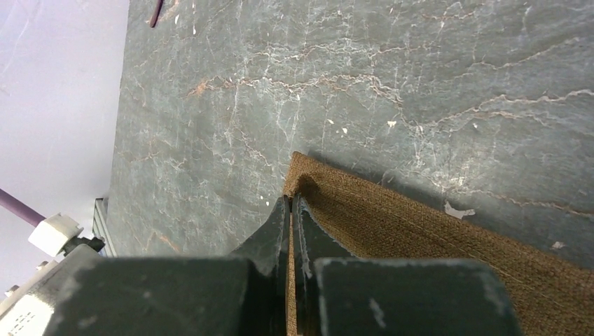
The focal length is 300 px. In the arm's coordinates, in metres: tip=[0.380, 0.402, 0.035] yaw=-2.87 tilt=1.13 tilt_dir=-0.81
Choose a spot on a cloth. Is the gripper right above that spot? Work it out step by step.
Cloth: pixel (382, 224)
Spot straight below the gripper: (315, 201)
Error right in the picture ≈ 0.039 m
Error up in the picture ≈ -0.009 m
Picture right, in the arm's axes = (cos(yaw), sin(yaw)) = (cos(-2.87), sin(-2.87)) = (-0.963, -0.268)
Picture up, in the arm's axes = (-sin(yaw), cos(yaw)) = (0.268, -0.963)
Move = error right × picture right + error up × picture up = 0.039 × (-0.963, -0.268) + (-0.009) × (0.268, -0.963) = (-0.040, -0.002) m
Target = tip + move = (0.380, 0.402) + (-0.040, -0.002) = (0.340, 0.400) m
Distance to move = √((-0.040)² + (-0.002)²) = 0.040 m
Lined up (within 0.02 m)? 0.040 ≥ 0.02, so no
